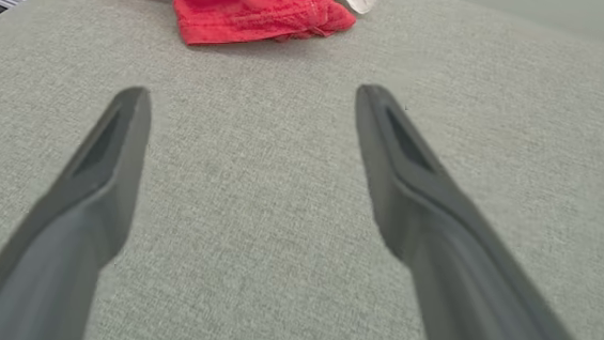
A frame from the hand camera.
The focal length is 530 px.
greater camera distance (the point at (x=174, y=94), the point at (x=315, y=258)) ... the point at (x=174, y=94)
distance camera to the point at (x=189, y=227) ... 24.6 cm
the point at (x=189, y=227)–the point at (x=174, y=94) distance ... 9.1 cm
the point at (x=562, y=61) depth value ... 42.4 cm
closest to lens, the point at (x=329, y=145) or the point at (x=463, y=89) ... the point at (x=329, y=145)
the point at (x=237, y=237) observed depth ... 24.9 cm
